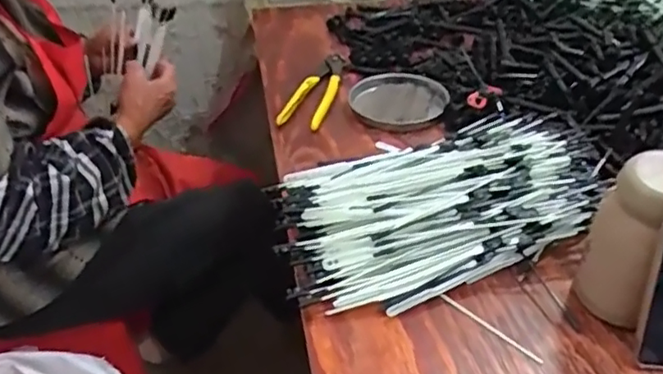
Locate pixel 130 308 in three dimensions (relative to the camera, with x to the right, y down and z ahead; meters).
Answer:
(-0.298, 0.179, 0.892)

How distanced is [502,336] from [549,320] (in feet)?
0.15

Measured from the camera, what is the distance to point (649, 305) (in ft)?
1.55

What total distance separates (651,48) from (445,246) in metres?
0.46

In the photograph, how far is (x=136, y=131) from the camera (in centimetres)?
89.7

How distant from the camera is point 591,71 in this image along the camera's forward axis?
74.2 cm

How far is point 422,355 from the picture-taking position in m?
0.50

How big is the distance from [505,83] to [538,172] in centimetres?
28.6

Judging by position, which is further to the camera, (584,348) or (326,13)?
(326,13)

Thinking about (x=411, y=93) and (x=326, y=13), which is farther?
(x=326, y=13)

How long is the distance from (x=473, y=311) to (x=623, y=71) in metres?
0.41

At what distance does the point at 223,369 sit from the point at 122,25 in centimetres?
61.4

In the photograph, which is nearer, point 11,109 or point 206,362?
point 11,109

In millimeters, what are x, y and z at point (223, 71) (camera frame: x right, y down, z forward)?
(-257, -275, 1433)

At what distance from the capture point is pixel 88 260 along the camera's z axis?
80.9cm

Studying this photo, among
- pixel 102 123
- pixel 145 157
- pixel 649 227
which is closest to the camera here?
pixel 649 227

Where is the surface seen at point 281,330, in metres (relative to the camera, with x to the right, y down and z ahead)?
(-0.092, 0.263, 1.116)

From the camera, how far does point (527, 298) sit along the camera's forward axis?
0.55 metres

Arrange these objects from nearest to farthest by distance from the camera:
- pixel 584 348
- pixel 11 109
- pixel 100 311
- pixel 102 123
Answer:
pixel 584 348
pixel 11 109
pixel 102 123
pixel 100 311

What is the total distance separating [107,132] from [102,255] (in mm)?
169

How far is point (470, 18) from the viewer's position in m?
1.03

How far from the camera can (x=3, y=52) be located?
64.1 centimetres

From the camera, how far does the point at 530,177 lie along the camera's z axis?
1.897ft
